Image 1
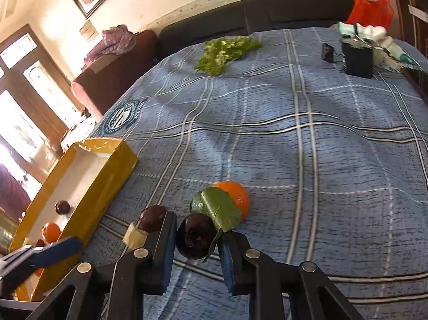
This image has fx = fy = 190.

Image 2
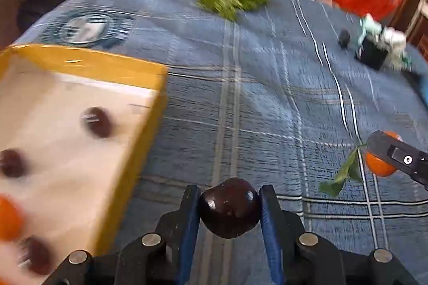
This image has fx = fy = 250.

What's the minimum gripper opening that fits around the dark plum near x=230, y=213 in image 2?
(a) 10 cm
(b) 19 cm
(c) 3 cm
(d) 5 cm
(c)
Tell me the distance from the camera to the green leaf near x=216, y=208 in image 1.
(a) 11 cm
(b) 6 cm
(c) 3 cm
(a)
